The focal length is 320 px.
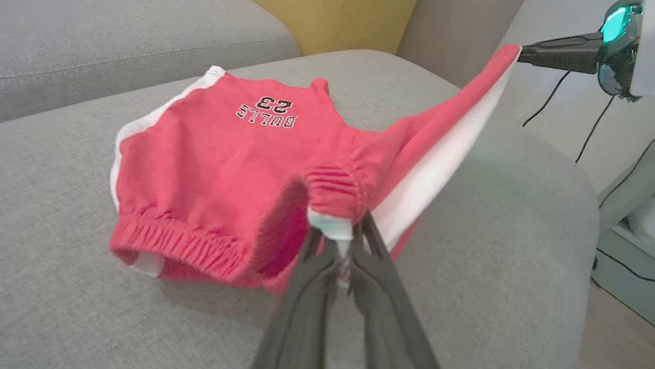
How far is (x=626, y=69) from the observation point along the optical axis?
236mm

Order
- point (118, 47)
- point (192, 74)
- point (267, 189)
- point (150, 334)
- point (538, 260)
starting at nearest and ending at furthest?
point (150, 334) < point (267, 189) < point (538, 260) < point (118, 47) < point (192, 74)

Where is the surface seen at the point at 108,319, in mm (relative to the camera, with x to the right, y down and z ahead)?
(-117, 72, 170)

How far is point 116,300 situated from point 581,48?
1.277 feet

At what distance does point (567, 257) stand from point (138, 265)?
1.304 feet

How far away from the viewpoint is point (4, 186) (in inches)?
8.54

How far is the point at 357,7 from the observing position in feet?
2.175

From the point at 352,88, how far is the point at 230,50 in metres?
0.254

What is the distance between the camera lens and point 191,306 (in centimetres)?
18.5

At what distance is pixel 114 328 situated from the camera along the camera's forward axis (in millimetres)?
168

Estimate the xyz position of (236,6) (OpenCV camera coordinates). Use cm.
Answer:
(-17.9, -35.2, 63.4)

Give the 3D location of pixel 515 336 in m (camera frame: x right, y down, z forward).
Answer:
(0.152, 0.123, 0.244)

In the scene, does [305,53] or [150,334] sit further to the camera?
[305,53]

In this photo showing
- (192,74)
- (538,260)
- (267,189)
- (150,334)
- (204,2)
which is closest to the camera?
(150,334)

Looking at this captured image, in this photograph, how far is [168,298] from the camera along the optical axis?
185 millimetres

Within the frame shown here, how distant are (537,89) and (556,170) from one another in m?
0.632

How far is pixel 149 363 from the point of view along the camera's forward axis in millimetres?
161

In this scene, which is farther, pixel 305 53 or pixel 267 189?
pixel 305 53

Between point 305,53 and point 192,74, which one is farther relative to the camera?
point 305,53

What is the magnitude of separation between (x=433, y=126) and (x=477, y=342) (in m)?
0.179

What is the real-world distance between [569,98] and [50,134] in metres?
1.152

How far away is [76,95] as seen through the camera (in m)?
0.417

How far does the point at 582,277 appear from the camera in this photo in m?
0.315
